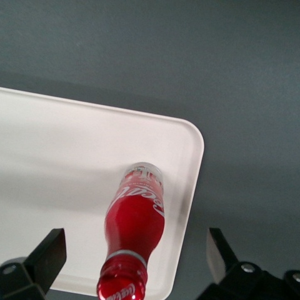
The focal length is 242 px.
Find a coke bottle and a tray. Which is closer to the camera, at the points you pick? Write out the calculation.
Coke bottle: pixel (135, 232), depth ≈ 16.8 cm
Tray: pixel (22, 188), depth ≈ 31.4 cm
Comparison: 16.8 < 31.4
Answer: coke bottle
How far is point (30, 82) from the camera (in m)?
0.288
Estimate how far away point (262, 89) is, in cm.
28.9
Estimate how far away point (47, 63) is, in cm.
28.4
